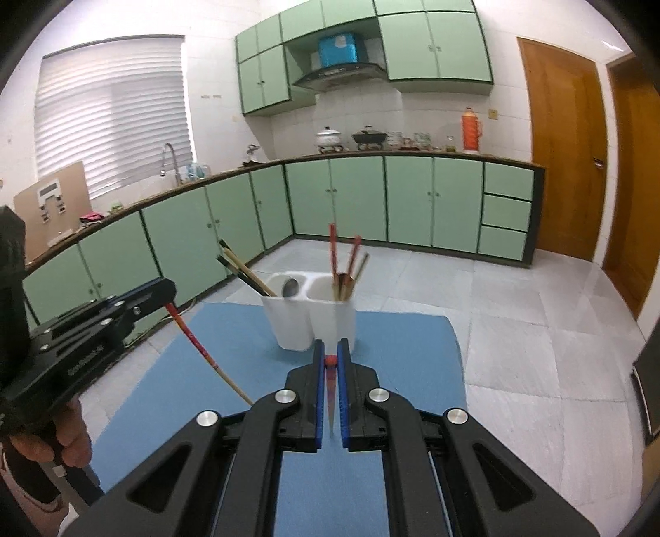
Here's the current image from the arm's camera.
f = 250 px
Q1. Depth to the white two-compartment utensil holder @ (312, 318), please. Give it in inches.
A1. 15.1 in

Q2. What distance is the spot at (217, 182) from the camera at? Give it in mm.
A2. 1539 mm

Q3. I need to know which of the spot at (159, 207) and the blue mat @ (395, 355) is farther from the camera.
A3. the spot at (159, 207)

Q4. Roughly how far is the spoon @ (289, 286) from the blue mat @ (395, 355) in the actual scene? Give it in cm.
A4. 20.9 cm

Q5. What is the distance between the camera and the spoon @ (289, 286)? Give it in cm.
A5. 36.5 cm

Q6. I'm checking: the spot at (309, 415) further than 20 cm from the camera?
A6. no

